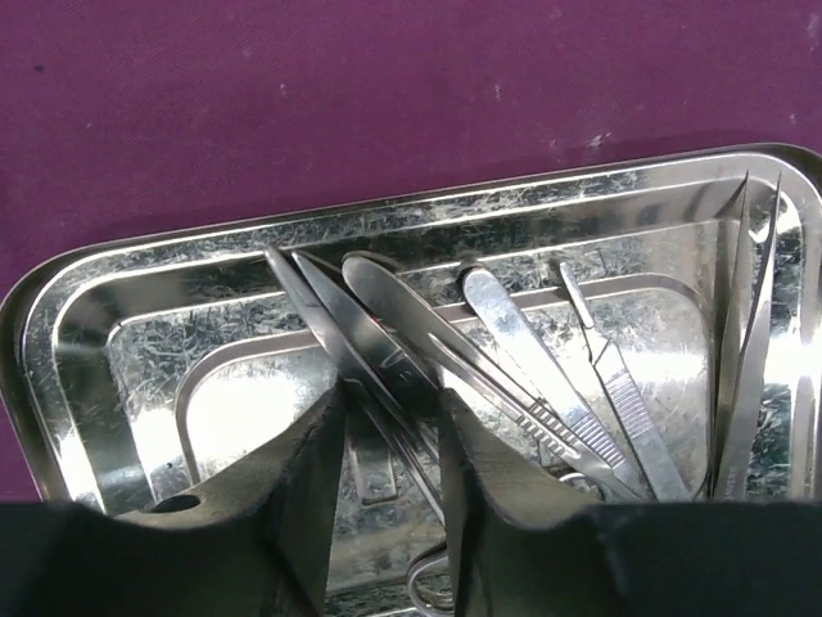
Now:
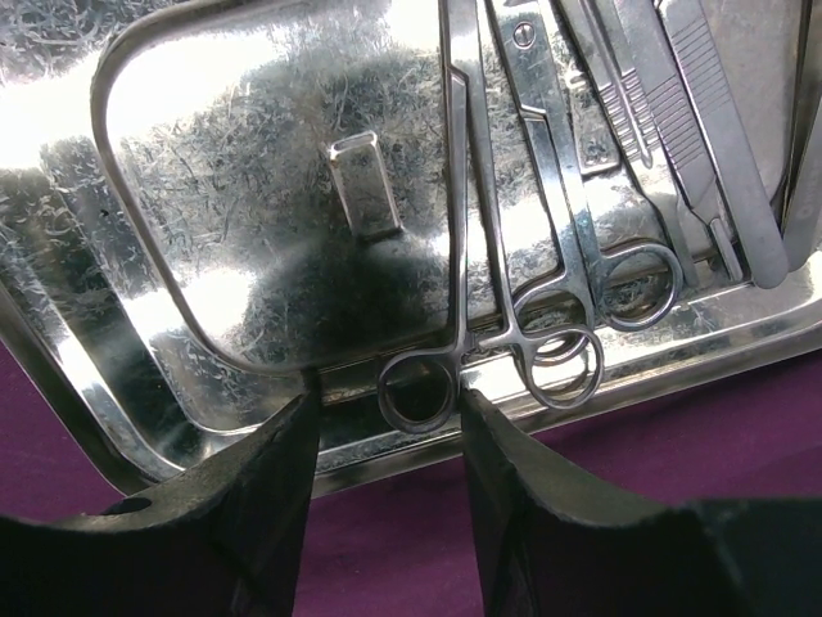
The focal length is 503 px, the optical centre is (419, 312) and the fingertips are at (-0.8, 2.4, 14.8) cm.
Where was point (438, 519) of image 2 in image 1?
out of view
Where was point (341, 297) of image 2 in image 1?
[343, 542]
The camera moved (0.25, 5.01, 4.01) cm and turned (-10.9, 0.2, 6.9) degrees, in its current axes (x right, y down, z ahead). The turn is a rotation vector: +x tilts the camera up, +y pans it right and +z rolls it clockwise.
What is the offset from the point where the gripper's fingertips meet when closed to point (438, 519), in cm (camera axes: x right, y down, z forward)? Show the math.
Match in image 1: out of view, so can't triangulate
Depth by eye ≈ 16.5 cm
Right of the camera = (x - centre x) * depth / focal length = (438 - 419) * 16.5 / 503 = 0.6 cm
Down from the camera = (y - centre y) * depth / focal length = (519 - 312) * 16.5 / 503 = 6.8 cm
Offset = (right, down, depth) - fingertips = (0.6, 6.8, 16.5) - (-0.8, 2.4, 14.8) = (1.4, 4.4, 1.7) cm
Between the fingers? no
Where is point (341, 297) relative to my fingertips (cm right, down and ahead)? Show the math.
Match in image 1: (343, 542)
Lens distortion: small
Without the rotation = (343, 542) rotated by (10.9, -0.2, -6.9) degrees = (367, 442)
Shift in y = 442 - 297 = 145 px
Pixels from centre = 442 - 312 = 130 px
Depth = (focal length * move down - pixels from centre * move ahead) / shift = (503 * 5.01 - 130 * 4.01) / 145 = (2520.03 - 521.3) / 145 = 1998.73 / 145 = 13.8 cm
Right of the camera = (x - centre x) * depth / focal length = (341 - 419) * 13.8 / 503 = -2.1 cm
Down from the camera = (y - centre y) * depth / focal length = (297 - 312) * 13.8 / 503 = -0.4 cm
Offset = (right, down, depth) - fingertips = (-2.1, -0.4, 13.8) - (-0.8, 2.4, 14.8) = (-1.3, -2.8, -1.0) cm
Between the fingers? no
